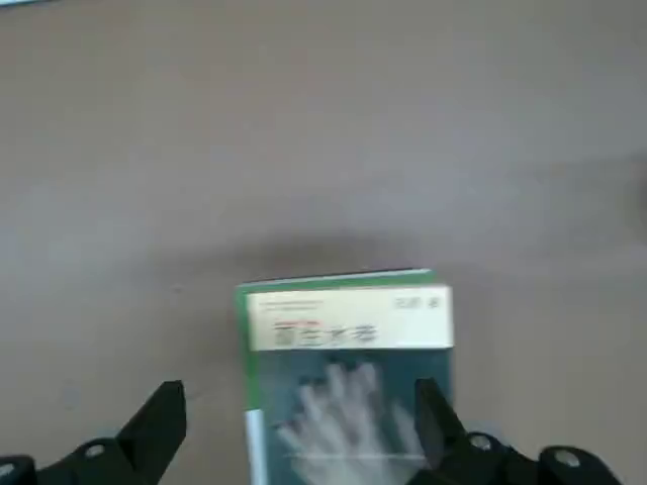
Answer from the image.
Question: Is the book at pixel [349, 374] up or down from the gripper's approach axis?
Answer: The gripper should go down.

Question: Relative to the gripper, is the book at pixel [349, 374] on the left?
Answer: nope

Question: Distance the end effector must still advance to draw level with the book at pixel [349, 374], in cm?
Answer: The book at pixel [349, 374]: 16.9 centimeters.

